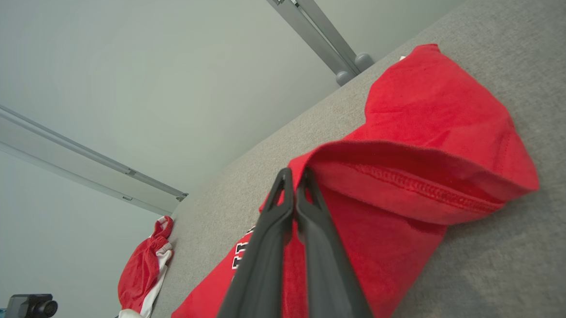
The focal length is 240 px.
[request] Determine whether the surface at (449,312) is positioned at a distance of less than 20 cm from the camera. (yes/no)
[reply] yes
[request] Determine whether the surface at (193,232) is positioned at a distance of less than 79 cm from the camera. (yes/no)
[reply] yes
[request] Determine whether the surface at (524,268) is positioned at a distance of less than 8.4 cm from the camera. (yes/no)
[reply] no
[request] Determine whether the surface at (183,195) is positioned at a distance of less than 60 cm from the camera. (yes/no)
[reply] no
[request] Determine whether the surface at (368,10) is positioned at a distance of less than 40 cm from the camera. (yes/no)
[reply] no
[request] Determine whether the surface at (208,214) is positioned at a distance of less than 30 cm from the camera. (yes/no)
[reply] no
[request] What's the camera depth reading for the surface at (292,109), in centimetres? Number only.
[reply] 71.3
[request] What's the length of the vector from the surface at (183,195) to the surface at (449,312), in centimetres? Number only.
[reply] 113.0
